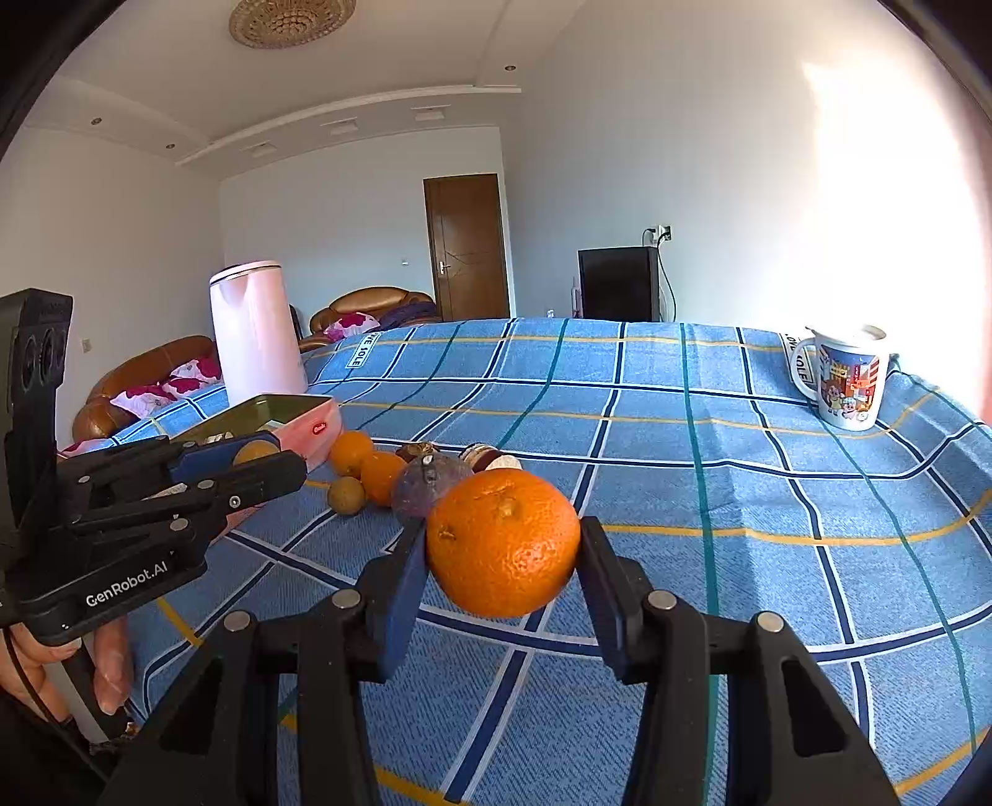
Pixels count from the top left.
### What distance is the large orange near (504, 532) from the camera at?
That's 9.7 cm.

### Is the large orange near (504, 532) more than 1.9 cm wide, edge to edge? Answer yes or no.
yes

